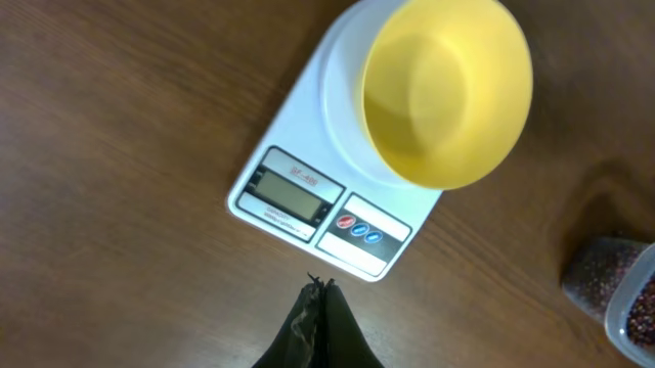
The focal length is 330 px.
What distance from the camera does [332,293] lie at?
8.5 centimetres

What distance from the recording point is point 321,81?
0.234 metres

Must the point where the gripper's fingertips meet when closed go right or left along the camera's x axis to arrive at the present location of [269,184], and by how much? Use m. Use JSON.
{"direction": "left", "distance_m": 0.043}

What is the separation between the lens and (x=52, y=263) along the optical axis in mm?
240

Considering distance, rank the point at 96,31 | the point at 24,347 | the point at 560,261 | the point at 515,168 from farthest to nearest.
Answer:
the point at 560,261 > the point at 515,168 > the point at 24,347 > the point at 96,31

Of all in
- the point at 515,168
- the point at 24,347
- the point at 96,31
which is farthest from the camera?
the point at 515,168

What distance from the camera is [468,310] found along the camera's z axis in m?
0.352

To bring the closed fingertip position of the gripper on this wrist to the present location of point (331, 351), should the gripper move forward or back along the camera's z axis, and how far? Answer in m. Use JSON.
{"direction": "back", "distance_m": 0.035}

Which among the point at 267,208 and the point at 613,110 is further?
the point at 613,110

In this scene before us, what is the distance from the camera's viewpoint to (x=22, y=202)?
228 mm

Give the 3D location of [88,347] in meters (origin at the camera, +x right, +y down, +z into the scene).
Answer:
(-0.188, 0.128, 0.259)

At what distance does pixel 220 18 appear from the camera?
0.779 ft

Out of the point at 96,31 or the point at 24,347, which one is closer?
the point at 96,31

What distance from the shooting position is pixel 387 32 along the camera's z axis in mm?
220

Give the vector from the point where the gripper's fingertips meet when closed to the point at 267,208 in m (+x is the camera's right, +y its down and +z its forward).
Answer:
(-0.045, -0.016, 0.161)

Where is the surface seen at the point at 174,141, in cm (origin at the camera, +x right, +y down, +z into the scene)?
(-11.3, -3.2, 24.5)

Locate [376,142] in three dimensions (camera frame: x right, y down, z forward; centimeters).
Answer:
(3.4, -3.0, 23.6)

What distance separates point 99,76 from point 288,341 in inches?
9.58

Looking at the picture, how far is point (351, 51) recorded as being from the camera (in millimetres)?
230

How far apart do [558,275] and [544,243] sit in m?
0.049

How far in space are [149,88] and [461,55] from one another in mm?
225

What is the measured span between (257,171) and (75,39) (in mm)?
147

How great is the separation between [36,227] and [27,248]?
0.017m

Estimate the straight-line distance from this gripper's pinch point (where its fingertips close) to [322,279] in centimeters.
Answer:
21.1

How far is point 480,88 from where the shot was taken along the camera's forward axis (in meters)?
0.245

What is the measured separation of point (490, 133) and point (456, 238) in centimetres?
13.0
